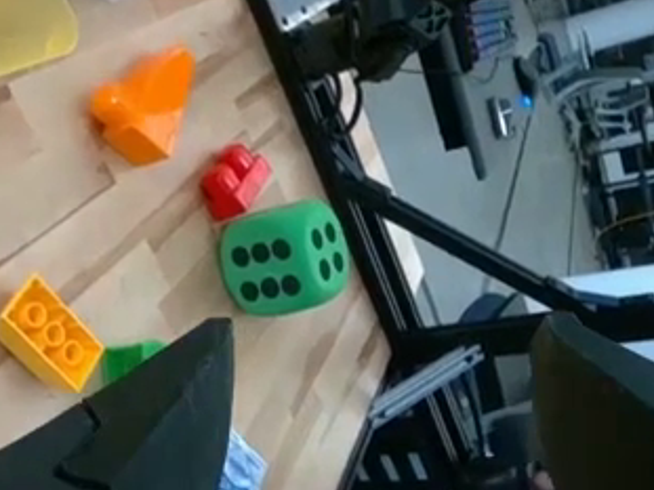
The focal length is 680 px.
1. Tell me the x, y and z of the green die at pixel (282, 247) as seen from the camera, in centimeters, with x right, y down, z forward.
-2.8, 1.9, 52.6
